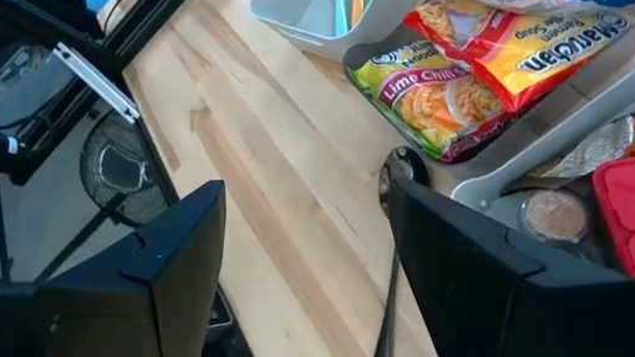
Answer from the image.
[request] if the hand moves 130 millimetres straight ahead, does it still fall short of the red-lidded container at 633,180
[reply] no
[request] Where does the red-lidded container at 633,180 sit laterally compared with the fingertips (mm)?
[reply] right 182 millimetres
